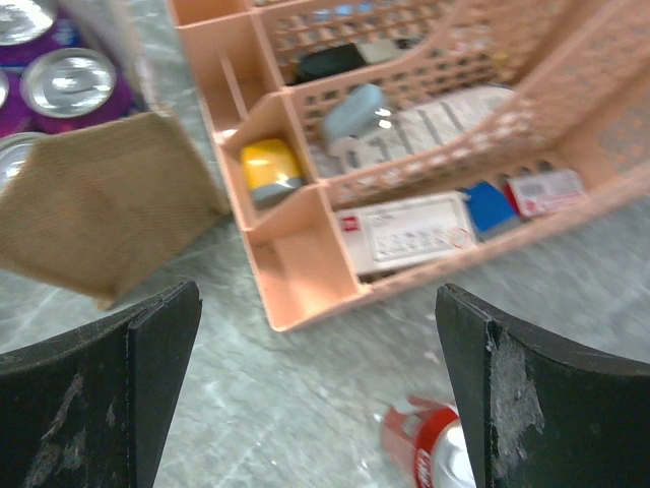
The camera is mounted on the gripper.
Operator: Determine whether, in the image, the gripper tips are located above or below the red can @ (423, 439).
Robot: In the image, the gripper tips are above the red can @ (423, 439).
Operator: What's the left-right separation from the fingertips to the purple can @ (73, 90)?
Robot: Maybe 0.166 m to the left.
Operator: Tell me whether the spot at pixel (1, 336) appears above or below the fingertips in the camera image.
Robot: In the camera image, the spot at pixel (1, 336) is below the fingertips.
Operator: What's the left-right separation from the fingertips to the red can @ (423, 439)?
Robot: Maybe 0.054 m to the right.
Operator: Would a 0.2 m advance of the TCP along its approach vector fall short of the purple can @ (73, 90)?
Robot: no
